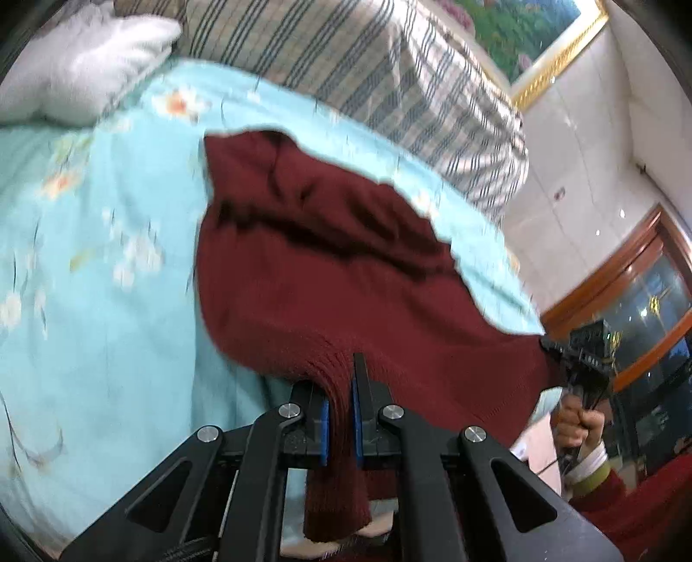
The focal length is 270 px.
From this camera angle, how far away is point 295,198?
28.7 centimetres

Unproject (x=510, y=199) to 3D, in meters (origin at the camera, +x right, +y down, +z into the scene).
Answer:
(0.736, -0.395, 0.932)

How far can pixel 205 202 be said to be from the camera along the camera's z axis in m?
0.246

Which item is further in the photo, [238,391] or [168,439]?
[238,391]

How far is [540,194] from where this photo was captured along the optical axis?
3.961 feet

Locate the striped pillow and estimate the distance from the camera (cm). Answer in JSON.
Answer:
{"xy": [355, 78], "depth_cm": 46.0}

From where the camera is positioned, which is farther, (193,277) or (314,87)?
(314,87)

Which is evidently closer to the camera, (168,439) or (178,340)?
(168,439)

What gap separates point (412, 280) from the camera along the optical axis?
37.7cm

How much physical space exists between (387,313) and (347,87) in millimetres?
520

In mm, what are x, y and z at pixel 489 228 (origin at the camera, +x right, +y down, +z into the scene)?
(578, -244, 901)

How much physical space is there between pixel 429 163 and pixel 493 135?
0.295 metres

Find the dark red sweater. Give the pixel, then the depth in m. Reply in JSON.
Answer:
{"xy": [329, 277], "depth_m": 0.279}

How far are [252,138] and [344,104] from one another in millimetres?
315

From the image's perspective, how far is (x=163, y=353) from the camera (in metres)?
0.151

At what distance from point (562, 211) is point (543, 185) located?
0.359 meters

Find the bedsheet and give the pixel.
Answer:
(95, 329)

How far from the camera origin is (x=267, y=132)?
34.9cm

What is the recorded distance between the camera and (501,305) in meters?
0.559

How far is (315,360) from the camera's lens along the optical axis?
108 millimetres
